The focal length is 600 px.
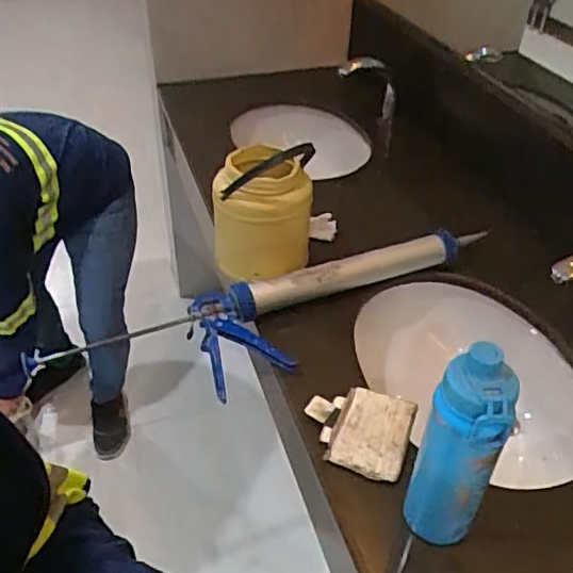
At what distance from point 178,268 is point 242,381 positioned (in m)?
0.566

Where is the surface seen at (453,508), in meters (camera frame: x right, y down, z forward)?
(0.185, 0.246, 0.668)

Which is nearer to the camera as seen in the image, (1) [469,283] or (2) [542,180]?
(1) [469,283]

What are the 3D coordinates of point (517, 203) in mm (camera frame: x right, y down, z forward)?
(530, -190, 1388)

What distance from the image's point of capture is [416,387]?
3.909ft

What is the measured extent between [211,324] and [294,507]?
843 millimetres

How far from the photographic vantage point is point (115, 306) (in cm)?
147.0

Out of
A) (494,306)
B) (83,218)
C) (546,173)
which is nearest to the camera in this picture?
(494,306)

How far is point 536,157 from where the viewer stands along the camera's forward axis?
1306mm

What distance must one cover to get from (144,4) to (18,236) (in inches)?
22.83

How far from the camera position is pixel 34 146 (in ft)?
4.002

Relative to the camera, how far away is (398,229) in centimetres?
154.8

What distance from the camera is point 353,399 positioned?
0.838m

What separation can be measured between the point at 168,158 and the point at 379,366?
2.847 feet

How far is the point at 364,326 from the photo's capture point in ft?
3.668

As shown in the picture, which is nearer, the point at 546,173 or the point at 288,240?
the point at 288,240

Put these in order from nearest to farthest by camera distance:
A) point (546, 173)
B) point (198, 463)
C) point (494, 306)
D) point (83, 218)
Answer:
point (494, 306) < point (546, 173) < point (83, 218) < point (198, 463)

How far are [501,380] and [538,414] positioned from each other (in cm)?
55.4

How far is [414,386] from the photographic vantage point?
3.904 feet

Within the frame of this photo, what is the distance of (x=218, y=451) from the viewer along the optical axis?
5.648ft

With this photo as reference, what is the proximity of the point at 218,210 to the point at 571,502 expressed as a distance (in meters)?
0.629

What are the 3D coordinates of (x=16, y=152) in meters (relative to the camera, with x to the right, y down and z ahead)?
(-0.533, -0.264, 1.191)
